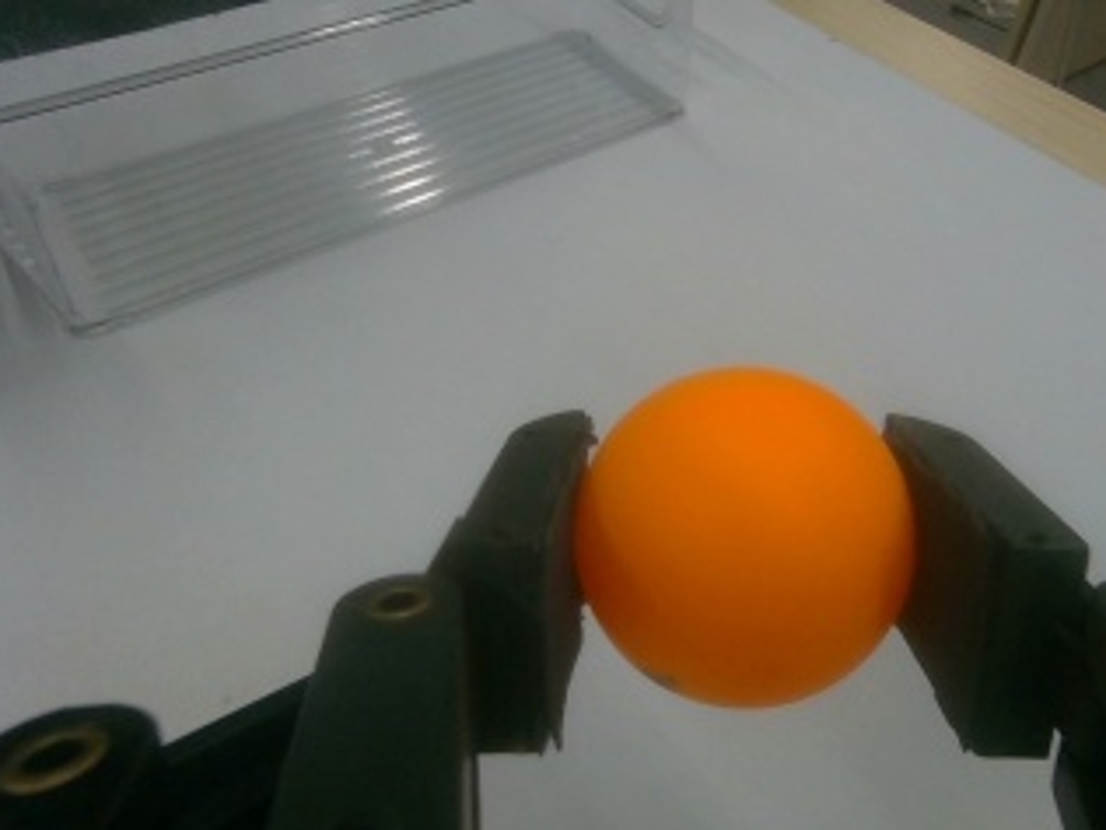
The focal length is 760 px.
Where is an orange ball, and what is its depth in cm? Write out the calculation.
Location: (743, 502)
Opposite edges: (743, 369), (743, 705)
Size in the image = 705 - 369 = 336 px
Real size ≈ 3.5 cm
Distance from the camera = focal length · real size / size in the image = 760 · 3.5 / 336 = 7.9 cm
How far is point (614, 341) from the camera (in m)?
0.252
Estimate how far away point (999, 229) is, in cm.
29.4
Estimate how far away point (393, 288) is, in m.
0.265
